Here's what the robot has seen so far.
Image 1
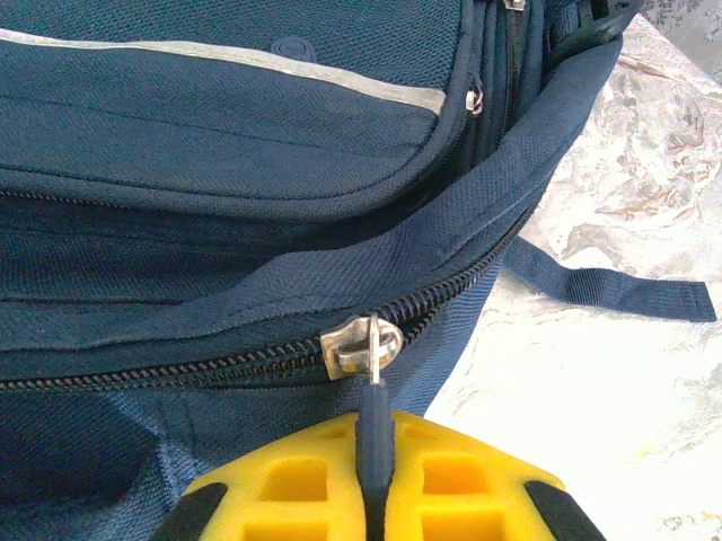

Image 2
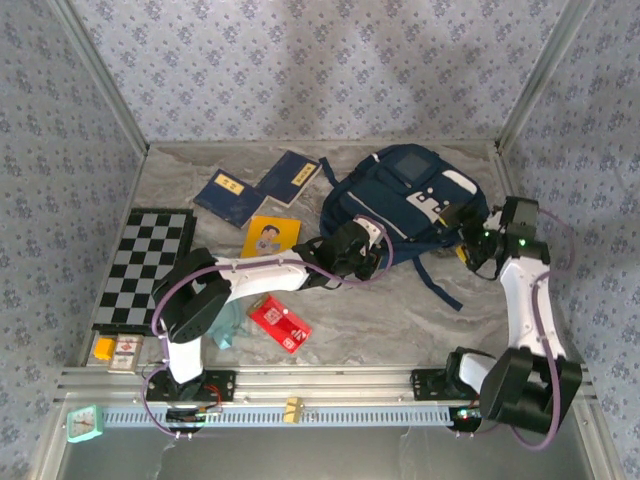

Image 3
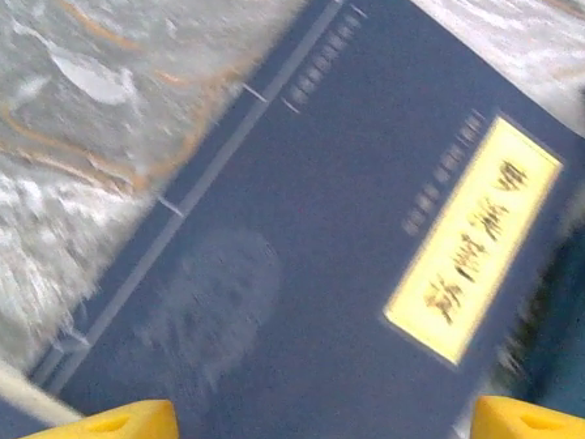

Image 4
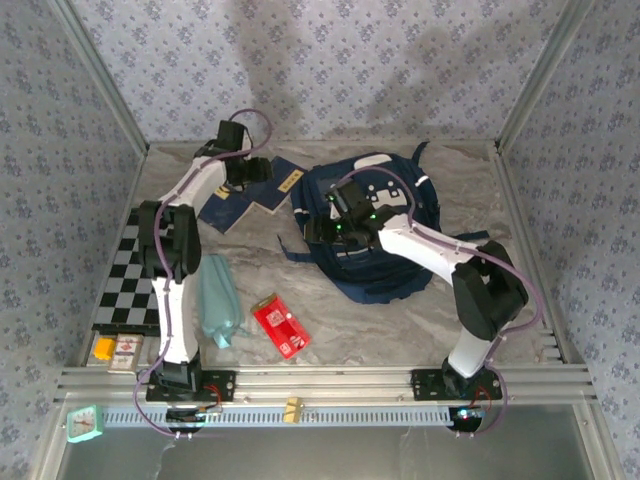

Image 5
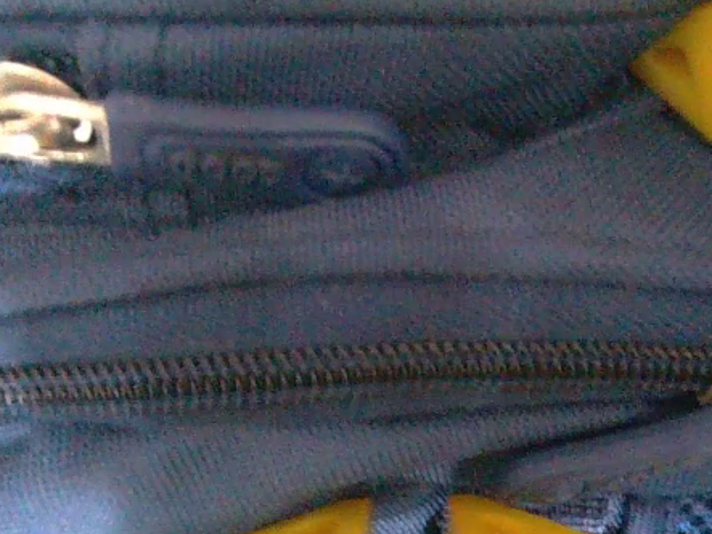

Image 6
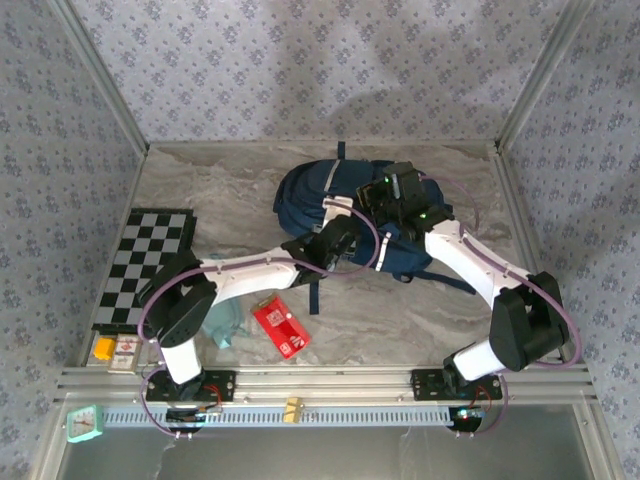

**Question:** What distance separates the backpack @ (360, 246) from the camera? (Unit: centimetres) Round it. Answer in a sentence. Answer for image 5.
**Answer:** The backpack @ (360, 246) appears at a camera distance of 8 cm.

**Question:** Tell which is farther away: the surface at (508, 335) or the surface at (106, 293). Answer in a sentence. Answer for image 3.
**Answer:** Of the surface at (508, 335) and the surface at (106, 293), the more remote from the camera is the surface at (508, 335).

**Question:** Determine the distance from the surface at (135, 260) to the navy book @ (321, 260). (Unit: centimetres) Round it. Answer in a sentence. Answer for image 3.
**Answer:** The surface at (135, 260) and the navy book @ (321, 260) sit about 6 cm from each other.

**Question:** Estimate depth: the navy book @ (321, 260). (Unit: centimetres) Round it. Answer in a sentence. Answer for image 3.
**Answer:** The camera is separated from the navy book @ (321, 260) by 19 cm.

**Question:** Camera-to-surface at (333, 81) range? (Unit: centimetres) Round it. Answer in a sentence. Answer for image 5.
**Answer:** Along the camera's viewing axis, the surface at (333, 81) is 7 cm out.

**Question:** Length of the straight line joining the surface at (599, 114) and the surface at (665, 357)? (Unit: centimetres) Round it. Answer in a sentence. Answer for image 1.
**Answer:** The surface at (599, 114) and the surface at (665, 357) are 17 cm apart.

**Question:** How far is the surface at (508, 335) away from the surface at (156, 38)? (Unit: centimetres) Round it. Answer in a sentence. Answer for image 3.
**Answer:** In the real scene, the surface at (508, 335) and the surface at (156, 38) are separated by 17 cm, point to point.

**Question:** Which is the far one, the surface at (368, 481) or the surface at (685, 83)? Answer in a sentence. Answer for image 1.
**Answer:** Of the surface at (368, 481) and the surface at (685, 83), the one sitting further away is the surface at (685, 83).

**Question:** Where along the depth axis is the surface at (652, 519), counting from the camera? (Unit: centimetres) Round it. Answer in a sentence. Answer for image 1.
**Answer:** Measured from the camera, the surface at (652, 519) is 20 cm away.

